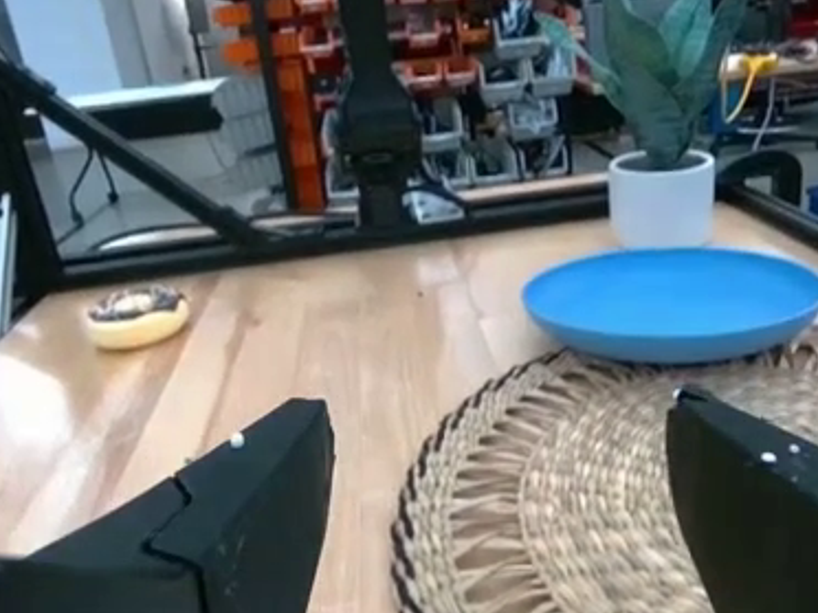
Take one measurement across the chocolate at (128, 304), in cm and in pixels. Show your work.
Real span ≈ 7.7 cm
Edges: (88, 311), (181, 296)
Span in pixels = √((181 - 88)² + (311 - 296)²) = 94 px
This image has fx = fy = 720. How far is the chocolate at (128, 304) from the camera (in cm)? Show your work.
Distance from the camera = focal length · real span / span in pixels = 720 · 7.7 / 94 = 59.0 cm
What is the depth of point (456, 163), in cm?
240.1
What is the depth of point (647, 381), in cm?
43.3
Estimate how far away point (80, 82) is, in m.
4.779
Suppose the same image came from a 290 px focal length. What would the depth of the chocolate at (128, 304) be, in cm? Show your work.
Distance from the camera = focal length · real span / span in pixels = 290 · 7.7 / 94 = 23.8 cm
